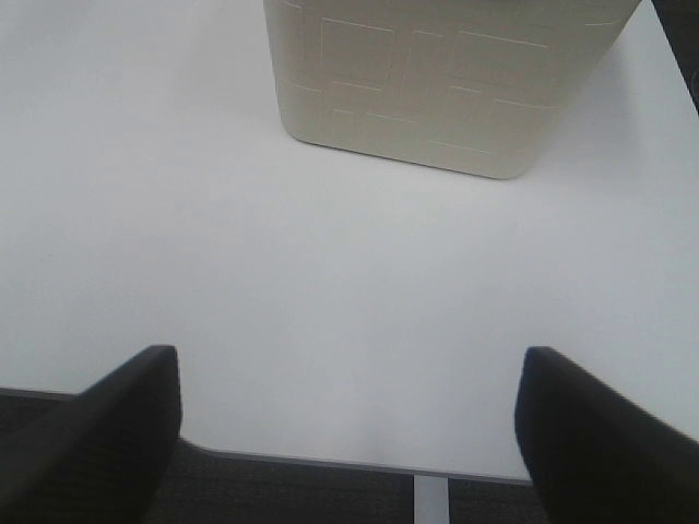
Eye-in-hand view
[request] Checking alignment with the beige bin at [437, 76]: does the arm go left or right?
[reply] right
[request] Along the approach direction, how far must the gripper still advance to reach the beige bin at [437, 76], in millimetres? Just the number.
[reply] 219
